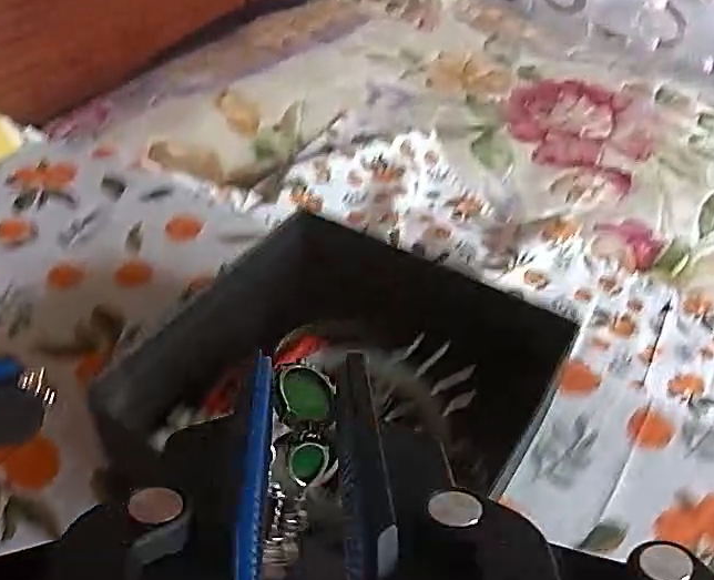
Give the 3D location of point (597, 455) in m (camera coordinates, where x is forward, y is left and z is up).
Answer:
(0.263, -0.098, -0.069)

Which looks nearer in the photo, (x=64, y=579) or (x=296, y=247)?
(x=64, y=579)

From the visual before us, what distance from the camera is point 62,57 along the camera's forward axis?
94.3cm

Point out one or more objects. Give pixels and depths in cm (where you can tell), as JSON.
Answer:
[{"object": "green-stone necklace", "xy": [305, 402]}, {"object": "box", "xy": [419, 302], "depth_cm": 27.3}]

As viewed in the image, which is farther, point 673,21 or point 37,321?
point 673,21

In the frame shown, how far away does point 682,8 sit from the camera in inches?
65.77

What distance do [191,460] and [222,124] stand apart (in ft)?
2.696

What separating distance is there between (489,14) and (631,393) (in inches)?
46.78

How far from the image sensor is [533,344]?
0.249 m

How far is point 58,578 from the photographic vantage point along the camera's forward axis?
66 millimetres

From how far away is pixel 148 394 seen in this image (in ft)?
0.774

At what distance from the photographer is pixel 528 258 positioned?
0.732 meters

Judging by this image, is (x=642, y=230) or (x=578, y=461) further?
(x=642, y=230)

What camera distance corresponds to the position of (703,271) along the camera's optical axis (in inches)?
30.25

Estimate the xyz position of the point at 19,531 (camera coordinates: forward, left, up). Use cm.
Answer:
(22.3, 12.3, -9.5)

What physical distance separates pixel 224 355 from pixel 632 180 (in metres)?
0.801

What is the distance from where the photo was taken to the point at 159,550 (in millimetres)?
75
